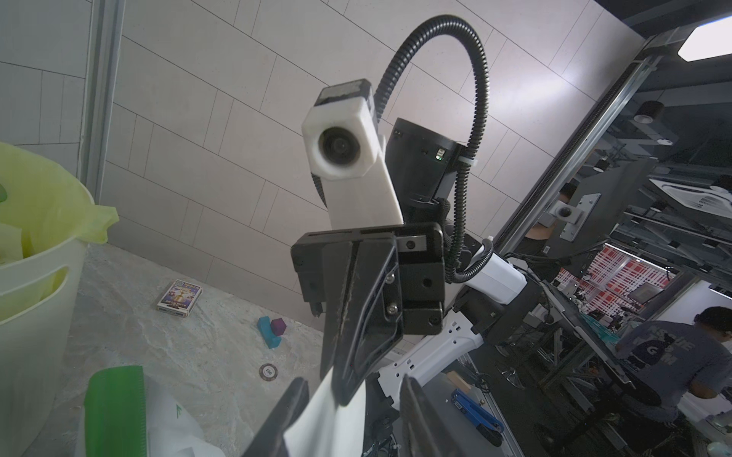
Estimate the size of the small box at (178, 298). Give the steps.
Physical size ~ 8.2 cm
Edges: (170, 313), (187, 282)
Apparent size = sqrt((187 - 170)**2 + (313 - 282)**2) = 35 px
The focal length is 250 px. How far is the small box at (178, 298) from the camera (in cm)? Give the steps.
Depth = focal length * physical size / apparent size = 250 * 8.2 / 35 = 58.6 cm
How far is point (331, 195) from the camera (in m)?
0.173
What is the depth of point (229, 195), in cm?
64.8
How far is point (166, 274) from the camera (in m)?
0.634
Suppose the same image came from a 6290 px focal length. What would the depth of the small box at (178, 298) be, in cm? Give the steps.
Depth = focal length * physical size / apparent size = 6290 * 8.2 / 35 = 1473.7 cm
